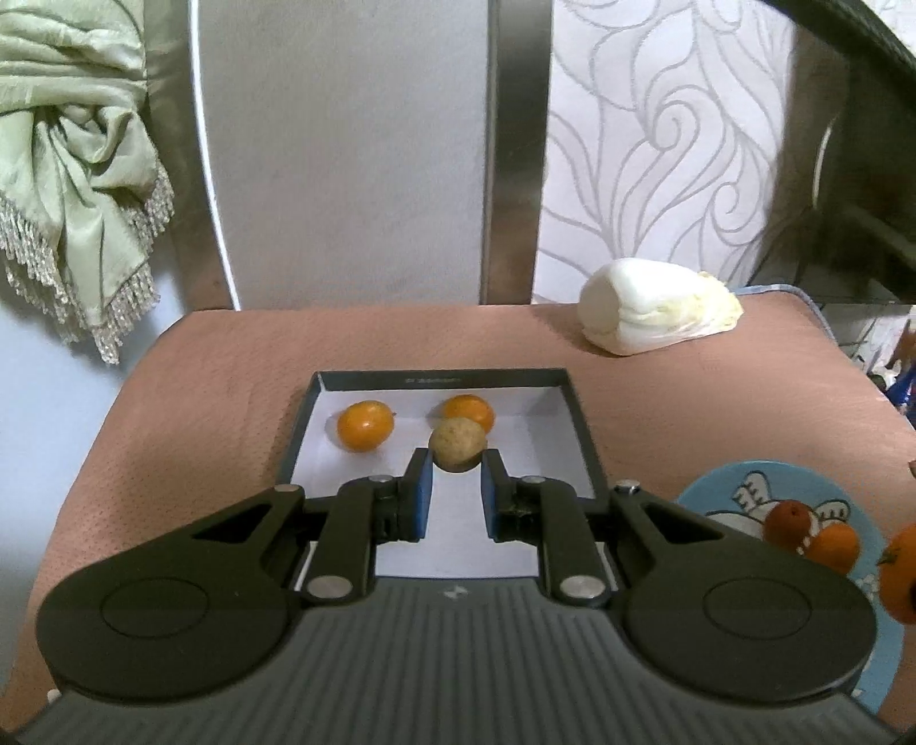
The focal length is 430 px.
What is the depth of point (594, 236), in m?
0.511
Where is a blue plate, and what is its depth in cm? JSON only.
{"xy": [736, 495], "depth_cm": 22.1}
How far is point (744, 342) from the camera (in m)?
0.392
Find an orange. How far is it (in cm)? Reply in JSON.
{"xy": [367, 423], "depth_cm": 26.2}
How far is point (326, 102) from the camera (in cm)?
32.7
